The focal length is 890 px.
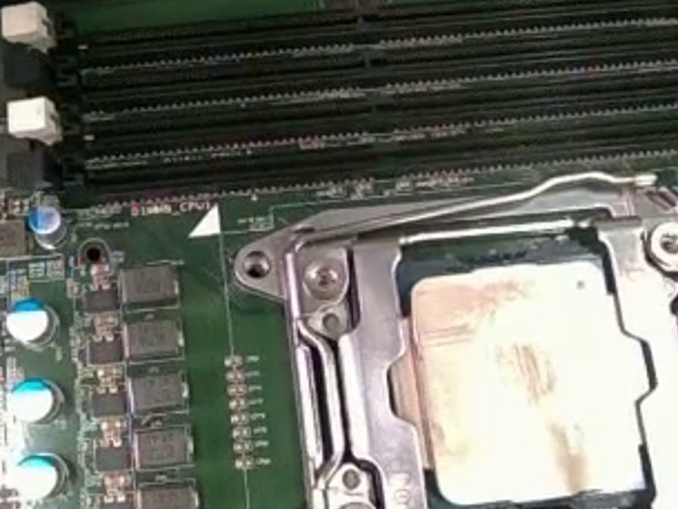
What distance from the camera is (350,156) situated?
182mm

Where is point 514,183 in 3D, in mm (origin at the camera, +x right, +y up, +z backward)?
(36, 15, -185)

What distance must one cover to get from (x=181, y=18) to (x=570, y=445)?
116 mm

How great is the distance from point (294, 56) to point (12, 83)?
0.059 metres

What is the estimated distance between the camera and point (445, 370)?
169mm

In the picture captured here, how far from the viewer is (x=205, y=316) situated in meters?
0.173

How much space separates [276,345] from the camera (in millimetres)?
173

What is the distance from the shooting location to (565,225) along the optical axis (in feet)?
0.595

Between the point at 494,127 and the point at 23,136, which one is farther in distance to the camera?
the point at 494,127

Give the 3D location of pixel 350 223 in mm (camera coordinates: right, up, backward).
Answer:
(2, 6, -179)

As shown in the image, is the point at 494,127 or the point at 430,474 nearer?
the point at 430,474

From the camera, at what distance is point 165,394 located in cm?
16.2

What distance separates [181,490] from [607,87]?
4.72 inches

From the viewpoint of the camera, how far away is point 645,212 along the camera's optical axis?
0.184 m

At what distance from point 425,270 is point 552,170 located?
3.6 centimetres

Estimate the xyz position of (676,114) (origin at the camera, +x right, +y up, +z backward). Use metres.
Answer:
(0.070, 0.030, -0.192)

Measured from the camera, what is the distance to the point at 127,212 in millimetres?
176

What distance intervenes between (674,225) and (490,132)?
0.041 metres

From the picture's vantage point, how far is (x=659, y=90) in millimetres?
193

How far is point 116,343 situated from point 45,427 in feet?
0.068
